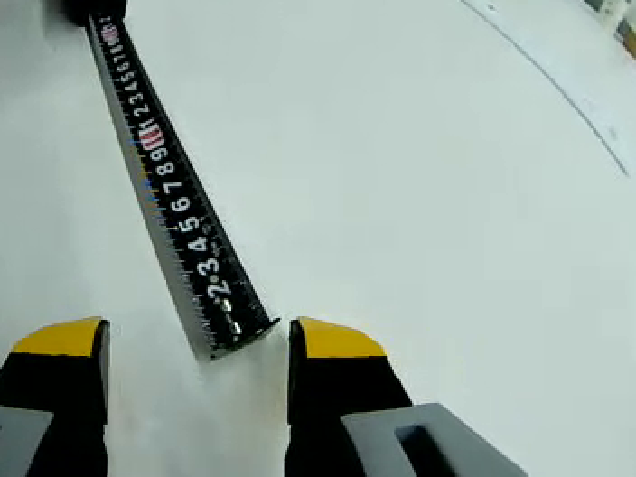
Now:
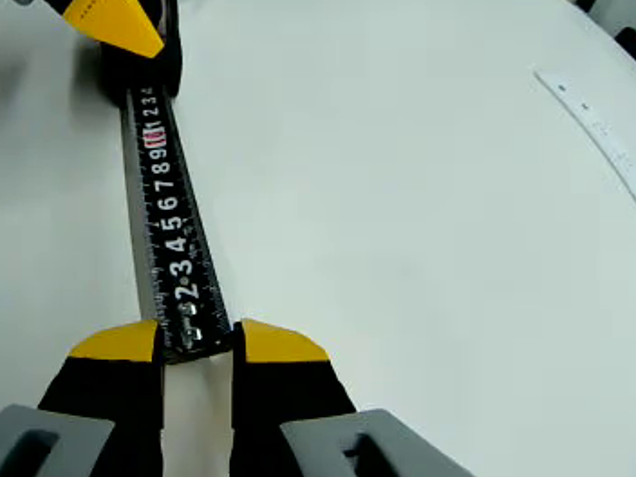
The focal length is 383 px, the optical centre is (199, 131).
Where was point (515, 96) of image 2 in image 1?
out of view
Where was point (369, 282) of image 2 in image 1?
[288, 115]
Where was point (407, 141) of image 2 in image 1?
[314, 27]
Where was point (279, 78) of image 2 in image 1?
out of view
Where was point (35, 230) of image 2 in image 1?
[26, 111]
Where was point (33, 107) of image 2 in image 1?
[12, 36]
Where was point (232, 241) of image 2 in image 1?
[177, 95]
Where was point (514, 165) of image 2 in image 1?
[414, 43]
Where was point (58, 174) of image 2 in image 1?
[40, 74]
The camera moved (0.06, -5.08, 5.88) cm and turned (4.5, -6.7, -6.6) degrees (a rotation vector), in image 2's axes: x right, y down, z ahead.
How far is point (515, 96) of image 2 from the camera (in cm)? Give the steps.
Same point in image 1: out of view, so can't triangulate
Depth ≈ 24.5 cm
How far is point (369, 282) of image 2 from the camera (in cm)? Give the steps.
Same point in image 1: (288, 115)
Lens distortion: too large to triangulate
Depth ≈ 14.4 cm
